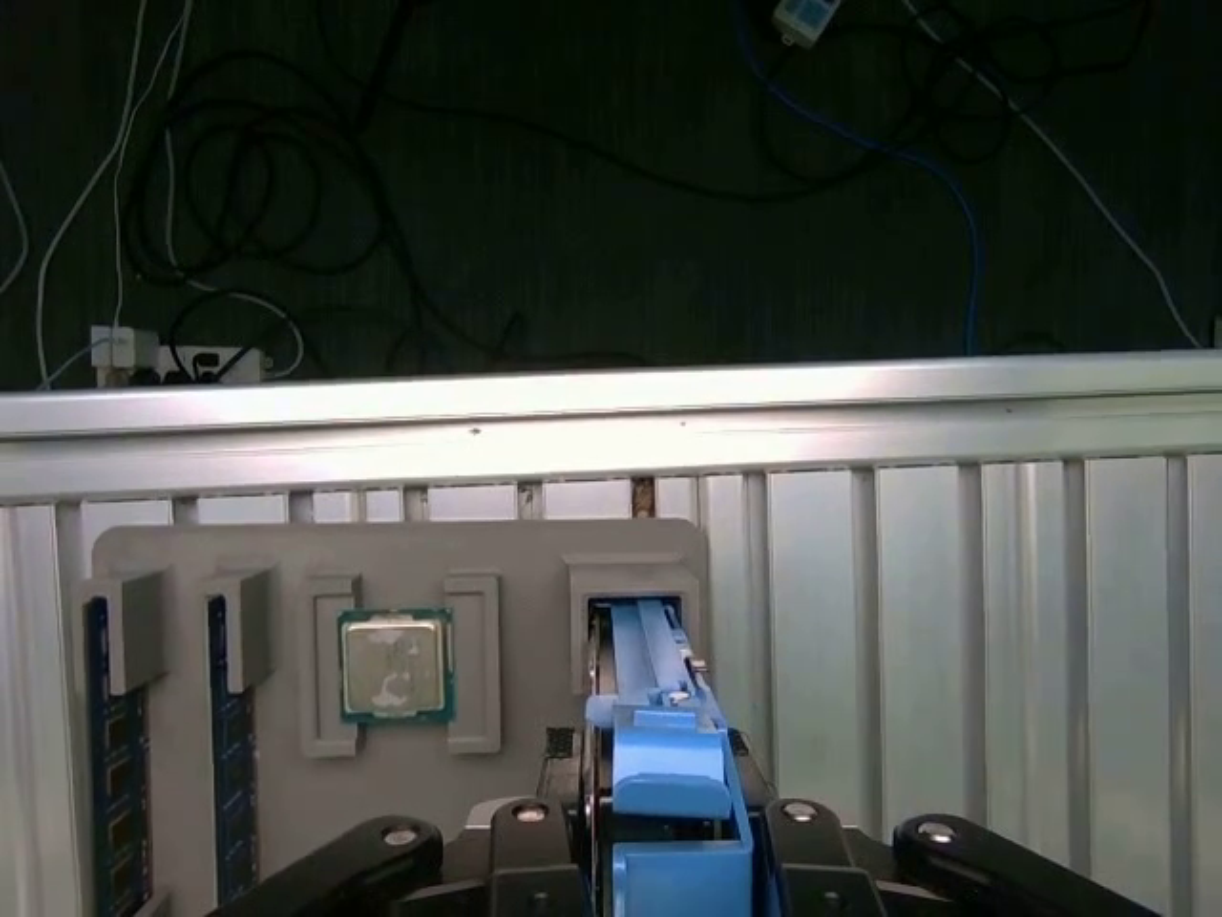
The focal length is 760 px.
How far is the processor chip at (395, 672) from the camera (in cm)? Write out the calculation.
Real size ≈ 3.5 cm
Edges: (394, 613), (397, 719)
Size in pixels = sqrt((397 - 394)^2 + (719 - 613)^2) = 106 px
Distance from the camera = focal length * real size / size in pixels = 760 * 3.5 / 106 = 25.1 cm
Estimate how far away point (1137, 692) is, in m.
0.281
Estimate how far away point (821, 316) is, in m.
1.118
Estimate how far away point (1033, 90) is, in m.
1.125
